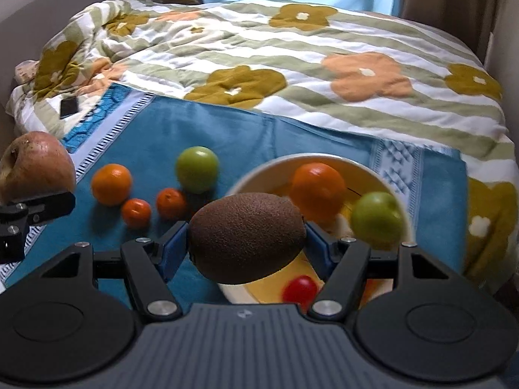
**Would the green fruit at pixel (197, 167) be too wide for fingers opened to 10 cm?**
No.

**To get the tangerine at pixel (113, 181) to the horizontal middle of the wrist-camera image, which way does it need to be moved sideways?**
Right.

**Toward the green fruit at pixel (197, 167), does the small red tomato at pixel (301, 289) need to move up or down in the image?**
Up.

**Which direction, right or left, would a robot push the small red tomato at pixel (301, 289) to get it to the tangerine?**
Left.

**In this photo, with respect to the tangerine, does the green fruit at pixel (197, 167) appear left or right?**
Right.

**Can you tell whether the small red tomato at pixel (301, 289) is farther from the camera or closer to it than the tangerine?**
Closer.

